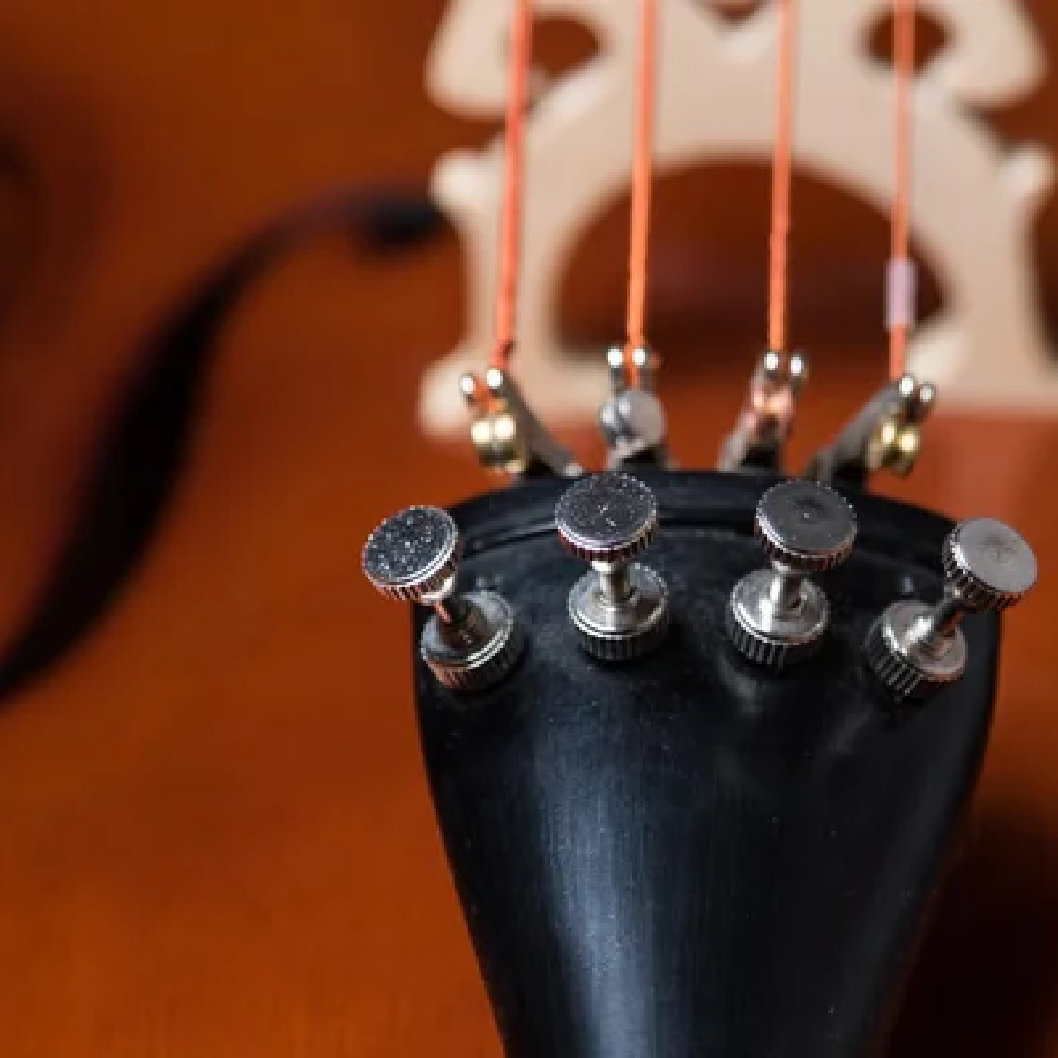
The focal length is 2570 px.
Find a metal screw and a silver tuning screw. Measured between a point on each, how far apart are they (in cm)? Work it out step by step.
Metal screw: at (614, 575), depth: about 25.6 cm
Silver tuning screw: at (786, 583), depth: about 25.7 cm
Gap across the image: about 1.7 cm
Depth gap = 25.7 - 25.6 = 0.1 cm
Straight-line distance = sqrt(gap across the image^2 + depth gap^2) = sqrt(1.7^2 + 0.1^2) = 1.7 cm
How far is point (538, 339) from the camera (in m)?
0.368
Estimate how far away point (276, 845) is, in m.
0.301
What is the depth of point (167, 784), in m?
0.311
